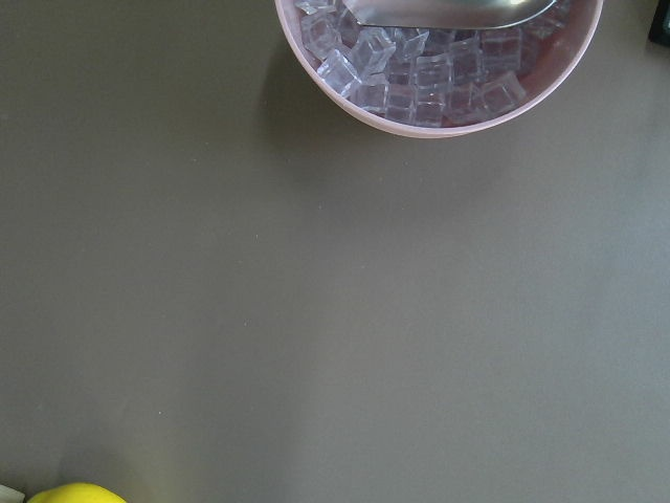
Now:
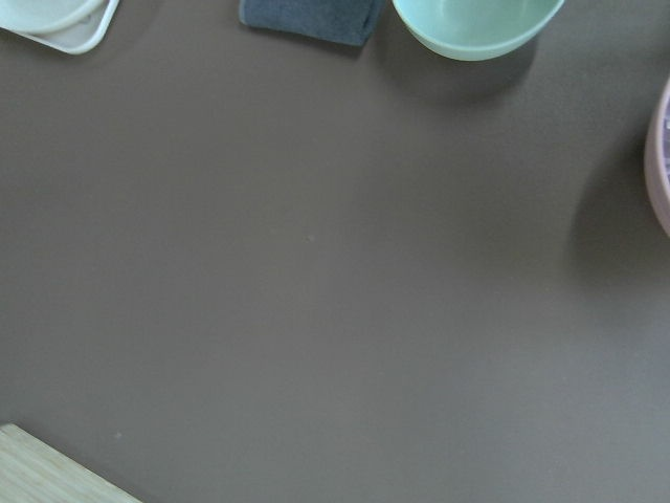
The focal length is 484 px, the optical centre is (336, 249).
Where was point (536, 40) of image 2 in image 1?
out of view
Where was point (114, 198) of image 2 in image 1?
out of view
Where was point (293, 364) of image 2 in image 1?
[14, 261]
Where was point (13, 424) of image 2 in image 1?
out of view
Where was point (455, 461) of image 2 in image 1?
[183, 334]
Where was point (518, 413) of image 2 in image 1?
[239, 279]
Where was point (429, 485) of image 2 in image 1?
[160, 361]
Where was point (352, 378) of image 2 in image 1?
[76, 268]
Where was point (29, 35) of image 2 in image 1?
out of view
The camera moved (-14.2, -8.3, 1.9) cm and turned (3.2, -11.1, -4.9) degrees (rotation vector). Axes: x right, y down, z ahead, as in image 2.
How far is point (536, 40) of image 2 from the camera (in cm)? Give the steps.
Same point in image 1: out of view, so can't triangulate
Depth by eye ≈ 39.4 cm
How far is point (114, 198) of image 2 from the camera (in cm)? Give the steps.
Same point in image 1: out of view, so can't triangulate
Depth by eye ≈ 45.9 cm
